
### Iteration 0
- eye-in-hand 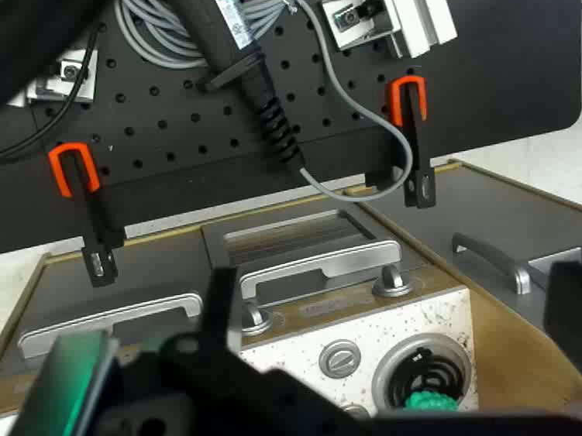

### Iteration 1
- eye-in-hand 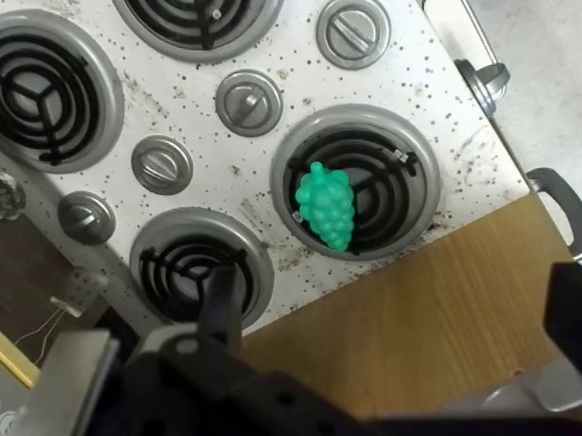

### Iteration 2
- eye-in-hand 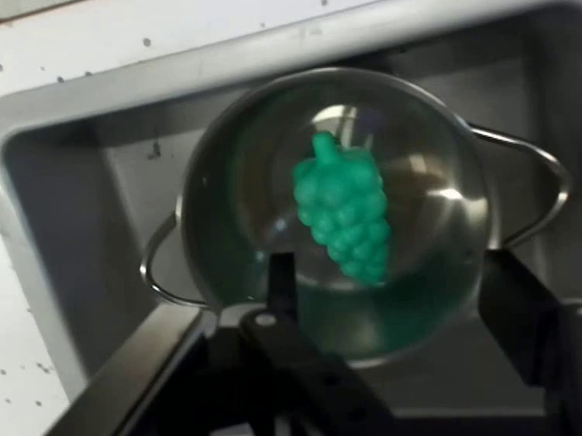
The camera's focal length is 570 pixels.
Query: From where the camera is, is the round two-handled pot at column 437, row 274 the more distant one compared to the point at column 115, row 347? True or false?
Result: false
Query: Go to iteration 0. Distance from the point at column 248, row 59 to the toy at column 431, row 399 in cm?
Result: 50.9 cm
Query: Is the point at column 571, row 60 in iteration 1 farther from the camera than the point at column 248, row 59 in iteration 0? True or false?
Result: true
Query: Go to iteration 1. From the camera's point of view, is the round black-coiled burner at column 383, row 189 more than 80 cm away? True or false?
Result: false
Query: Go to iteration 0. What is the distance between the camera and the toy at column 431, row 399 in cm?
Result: 71.2 cm
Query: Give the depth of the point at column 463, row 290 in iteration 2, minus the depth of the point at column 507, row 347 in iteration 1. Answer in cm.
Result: -9.8 cm
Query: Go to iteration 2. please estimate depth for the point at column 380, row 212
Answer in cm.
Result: 23.4 cm
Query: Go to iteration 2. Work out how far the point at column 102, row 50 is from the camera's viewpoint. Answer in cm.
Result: 21.3 cm
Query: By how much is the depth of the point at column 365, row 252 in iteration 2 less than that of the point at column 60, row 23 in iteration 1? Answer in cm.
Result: 20.2 cm
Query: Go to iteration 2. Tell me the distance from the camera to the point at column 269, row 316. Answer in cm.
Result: 12.3 cm
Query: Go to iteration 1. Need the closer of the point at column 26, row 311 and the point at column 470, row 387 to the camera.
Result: the point at column 470, row 387
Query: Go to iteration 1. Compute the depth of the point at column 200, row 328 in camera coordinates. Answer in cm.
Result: 12.4 cm
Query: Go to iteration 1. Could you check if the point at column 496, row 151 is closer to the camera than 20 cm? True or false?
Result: false
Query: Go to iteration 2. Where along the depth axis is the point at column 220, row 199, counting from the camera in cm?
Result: 26.2 cm
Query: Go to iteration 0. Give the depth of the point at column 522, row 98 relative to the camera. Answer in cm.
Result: 49.2 cm
